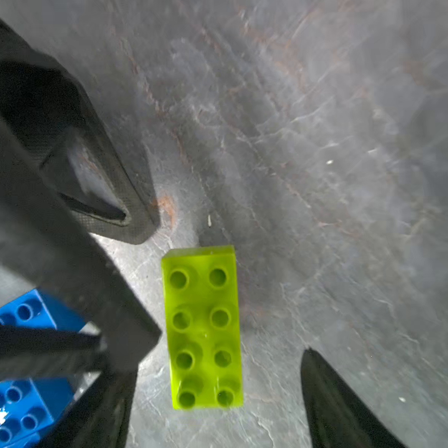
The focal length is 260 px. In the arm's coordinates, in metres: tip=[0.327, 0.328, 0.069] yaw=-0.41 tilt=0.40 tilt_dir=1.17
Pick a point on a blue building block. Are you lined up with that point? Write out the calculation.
Blue building block: at (12, 408)
Going straight down, the gripper lands at: (222, 340)
Error right in the picture: about -0.112 m
Error up in the picture: about -0.048 m
Picture right, in the arm's axes = (cos(yaw), sin(yaw)) = (cos(-0.41), sin(-0.41)) = (0.917, -0.399)
Picture up, in the arm's axes = (-sin(yaw), cos(yaw)) = (0.399, 0.917)
Move = error right * picture right + error up * picture up = -0.112 * (0.917, -0.399) + (-0.048) * (0.399, 0.917) = (-0.122, 0.001) m
Target = tip + move = (0.327, 0.328) + (-0.122, 0.001) = (0.205, 0.329) m
Distance to move = sqrt((-0.122)^2 + 0.001^2) = 0.122 m
Lined up (within 0.02 m)? 0.122 >= 0.02, so no
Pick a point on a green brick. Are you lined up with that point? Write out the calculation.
Green brick: at (199, 271)
Going straight down, the gripper lands at: (222, 340)
Error right in the picture: about -0.010 m
Error up in the picture: about 0.028 m
Picture right, in the arm's axes = (cos(yaw), sin(yaw)) = (cos(-0.41), sin(-0.41)) = (0.917, -0.399)
Picture up, in the arm's axes = (-sin(yaw), cos(yaw)) = (0.399, 0.917)
Move = error right * picture right + error up * picture up = -0.010 * (0.917, -0.399) + 0.028 * (0.399, 0.917) = (0.002, 0.030) m
Target = tip + move = (0.327, 0.328) + (0.002, 0.030) = (0.329, 0.358) m
Distance to move = sqrt(0.002^2 + 0.030^2) = 0.030 m
Lined up (within 0.02 m)? 0.030 >= 0.02, so no
